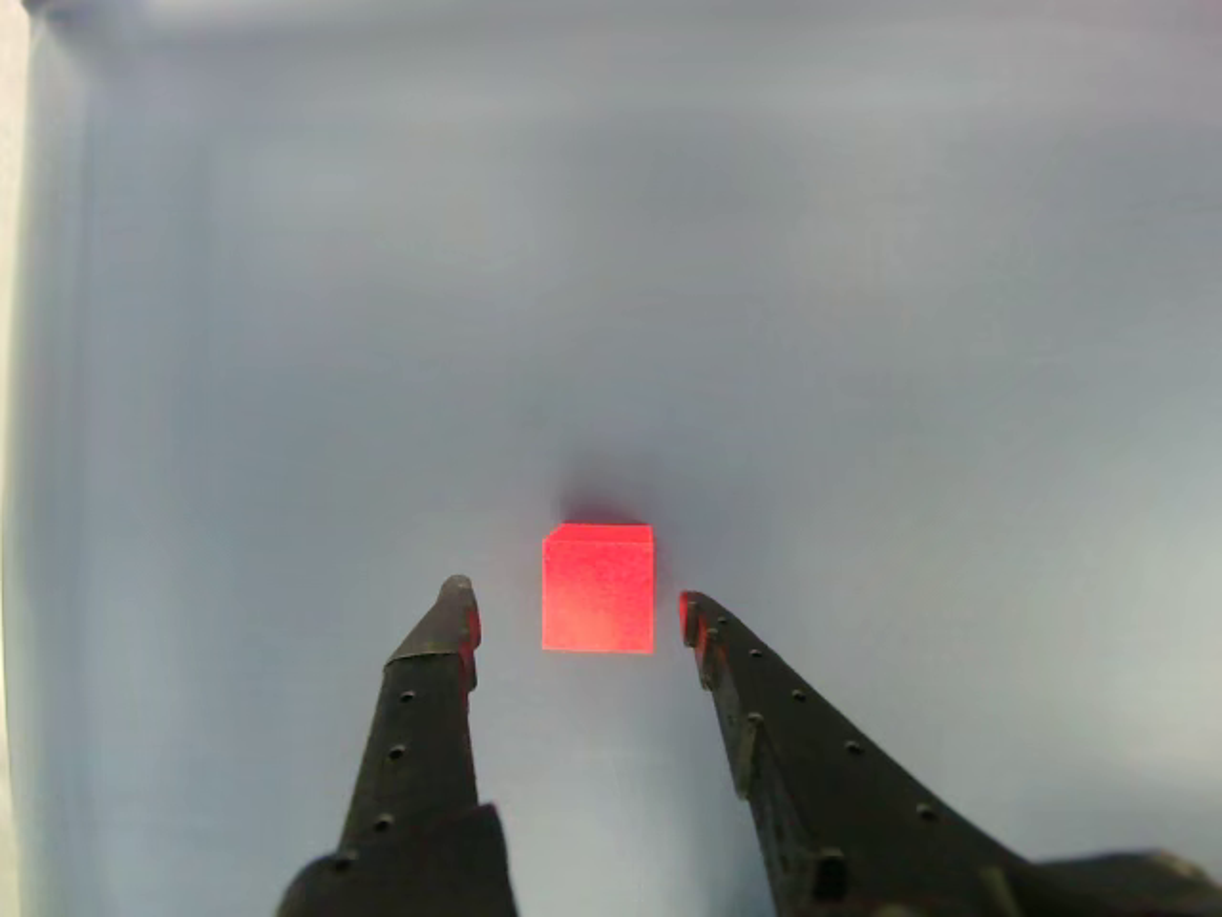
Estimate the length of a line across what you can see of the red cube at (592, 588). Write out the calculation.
Physical size ≈ 3.1 cm
Opposite edges: (543, 588), (652, 588)
Apparent size = 652 - 543 = 109 px
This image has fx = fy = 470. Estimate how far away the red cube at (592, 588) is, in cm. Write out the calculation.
Distance = focal length × physical size / apparent size = 470 × 3.1 / 109 = 13.4 cm
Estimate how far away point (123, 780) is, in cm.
18.5
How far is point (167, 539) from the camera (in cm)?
18.2
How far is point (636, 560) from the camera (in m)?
0.14
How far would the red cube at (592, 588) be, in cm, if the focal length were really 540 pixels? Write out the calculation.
Distance = focal length × physical size / apparent size = 540 × 3.1 / 109 = 15.4 cm
